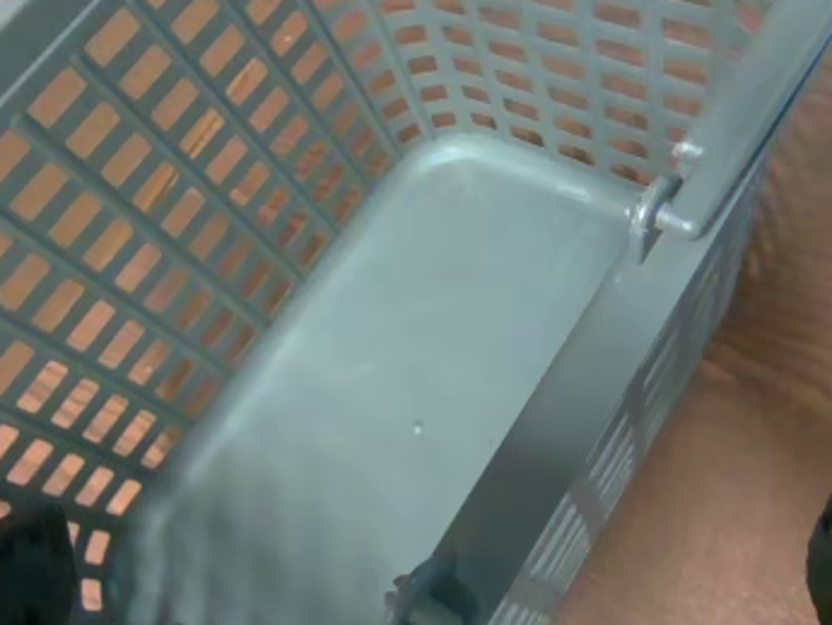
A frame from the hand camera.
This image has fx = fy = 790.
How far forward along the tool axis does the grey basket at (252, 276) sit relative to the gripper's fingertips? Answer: Around 34.2 centimeters to go.
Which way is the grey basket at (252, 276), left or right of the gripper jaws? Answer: Pretty sure it's left.
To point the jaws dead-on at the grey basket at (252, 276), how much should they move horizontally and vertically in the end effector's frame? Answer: You'd move 11.1 centimeters to the left and 14.4 centimeters down.
